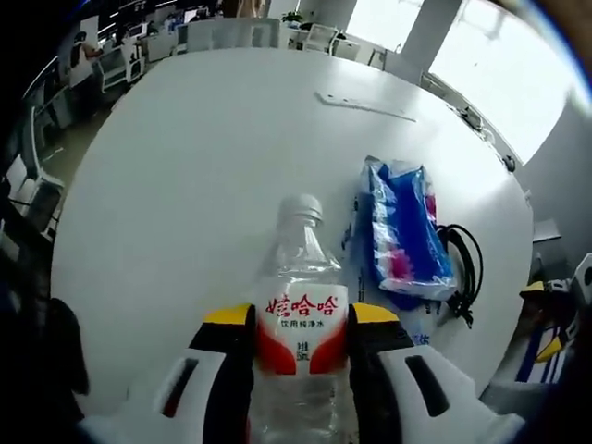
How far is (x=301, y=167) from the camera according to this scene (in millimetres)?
208

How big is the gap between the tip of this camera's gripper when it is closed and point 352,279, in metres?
0.045

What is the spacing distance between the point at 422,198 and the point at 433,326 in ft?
0.413

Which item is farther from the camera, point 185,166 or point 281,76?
point 281,76

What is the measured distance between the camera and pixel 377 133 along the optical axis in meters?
0.297

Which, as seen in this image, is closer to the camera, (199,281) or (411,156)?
(199,281)

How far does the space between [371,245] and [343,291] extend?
0.207 ft

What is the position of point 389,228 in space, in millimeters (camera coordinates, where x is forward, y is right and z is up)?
(151, 73, -6)

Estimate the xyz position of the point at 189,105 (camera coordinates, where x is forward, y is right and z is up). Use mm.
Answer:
(239, -184, 188)

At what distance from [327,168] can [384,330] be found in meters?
0.181

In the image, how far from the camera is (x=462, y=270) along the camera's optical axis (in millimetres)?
188

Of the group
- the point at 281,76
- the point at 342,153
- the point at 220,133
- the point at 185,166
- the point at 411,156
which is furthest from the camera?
the point at 281,76

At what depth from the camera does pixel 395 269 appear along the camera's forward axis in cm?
13.1

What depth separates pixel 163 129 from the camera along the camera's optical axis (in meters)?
0.201

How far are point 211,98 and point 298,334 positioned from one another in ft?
1.156

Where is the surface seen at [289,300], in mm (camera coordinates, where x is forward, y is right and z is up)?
(83, -6, -35)

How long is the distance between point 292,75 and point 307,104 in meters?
0.177

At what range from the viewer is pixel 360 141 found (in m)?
0.268

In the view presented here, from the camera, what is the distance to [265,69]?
1.240 ft

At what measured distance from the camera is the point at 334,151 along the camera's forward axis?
0.780ft

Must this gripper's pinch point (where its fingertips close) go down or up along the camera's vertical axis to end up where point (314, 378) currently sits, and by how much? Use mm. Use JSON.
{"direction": "down", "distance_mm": 21}

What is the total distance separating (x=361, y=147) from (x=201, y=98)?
280mm

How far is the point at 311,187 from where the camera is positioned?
0.644 ft

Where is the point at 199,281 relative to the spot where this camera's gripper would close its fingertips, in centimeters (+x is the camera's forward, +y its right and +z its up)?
(0.3, -7.5, 0.5)

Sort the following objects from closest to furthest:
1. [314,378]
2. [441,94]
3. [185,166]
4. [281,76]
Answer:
[314,378]
[185,166]
[281,76]
[441,94]

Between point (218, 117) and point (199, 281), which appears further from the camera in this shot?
point (218, 117)

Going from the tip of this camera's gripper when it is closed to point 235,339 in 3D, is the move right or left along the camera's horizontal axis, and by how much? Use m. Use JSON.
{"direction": "left", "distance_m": 0.026}
